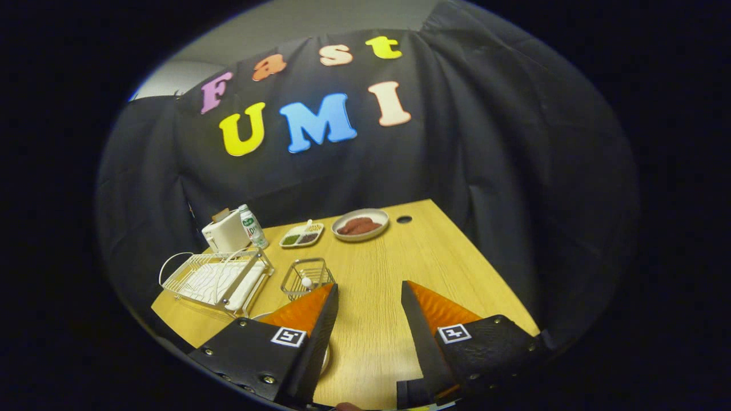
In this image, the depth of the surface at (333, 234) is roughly 64.7 cm.
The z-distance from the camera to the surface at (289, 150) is 79.0 cm.
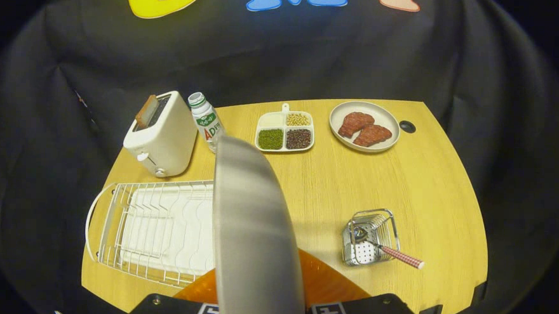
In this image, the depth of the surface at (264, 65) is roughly 65.7 cm.
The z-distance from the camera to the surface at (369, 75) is 69.8 cm.
